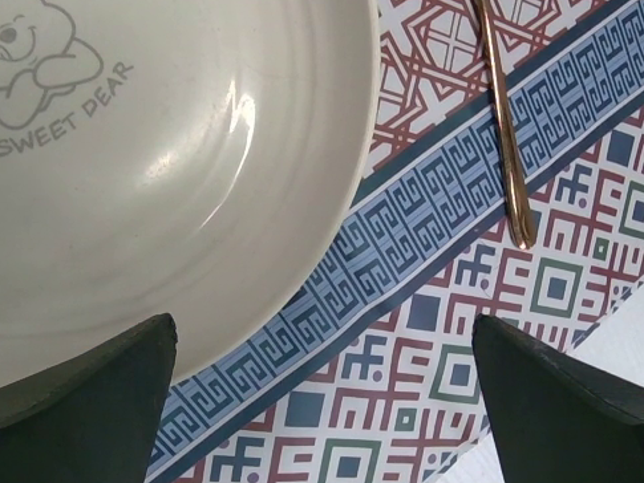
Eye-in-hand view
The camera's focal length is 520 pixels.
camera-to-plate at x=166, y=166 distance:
6.6in
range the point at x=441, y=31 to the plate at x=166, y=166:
4.6in
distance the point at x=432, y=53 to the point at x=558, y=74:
2.5in
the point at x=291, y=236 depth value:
6.7in
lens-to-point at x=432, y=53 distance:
8.0in
